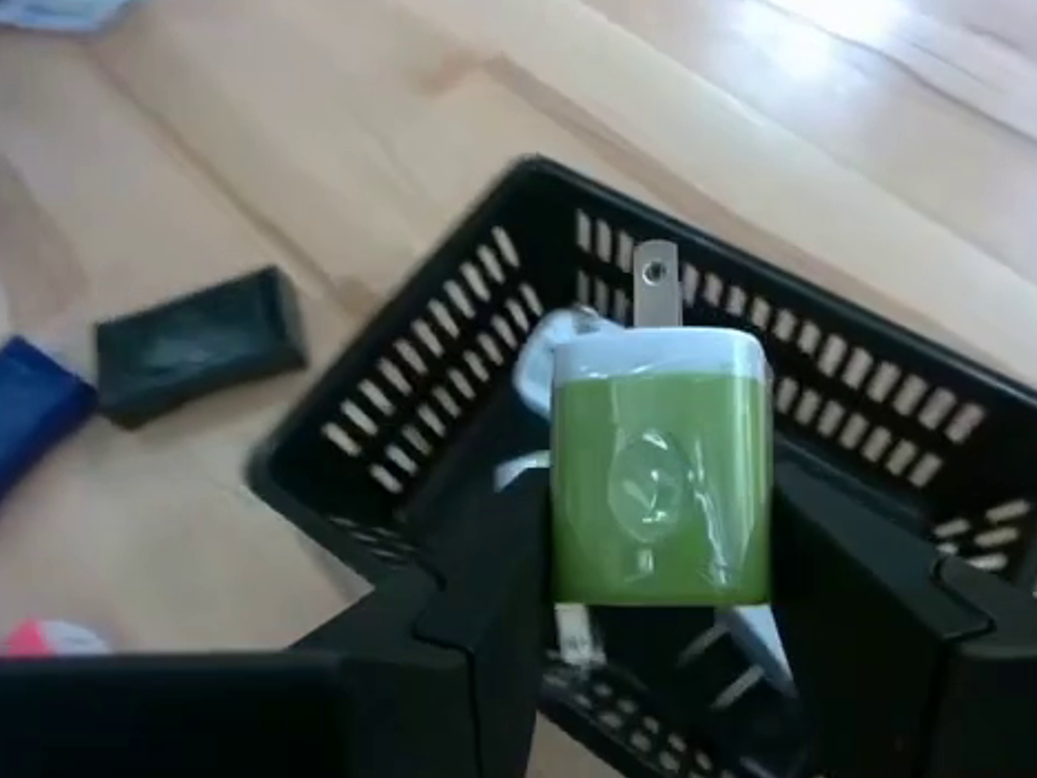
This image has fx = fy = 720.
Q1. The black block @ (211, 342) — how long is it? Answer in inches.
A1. roughly 2.5 in

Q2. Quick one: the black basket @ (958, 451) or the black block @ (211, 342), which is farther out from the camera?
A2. the black block

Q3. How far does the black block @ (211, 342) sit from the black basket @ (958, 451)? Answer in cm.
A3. roughly 21.8 cm

